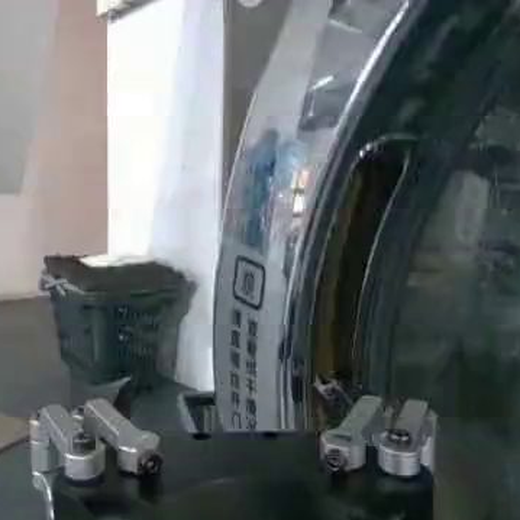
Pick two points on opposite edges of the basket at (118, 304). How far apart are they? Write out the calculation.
True size ≈ 41.7 cm
Edge pixels: (56, 319), (179, 328)
Size in the image = √((179 − 56)² + (328 − 319)²) = 123 px
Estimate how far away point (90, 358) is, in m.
1.453
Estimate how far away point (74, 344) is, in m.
1.507
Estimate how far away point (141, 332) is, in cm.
151.8
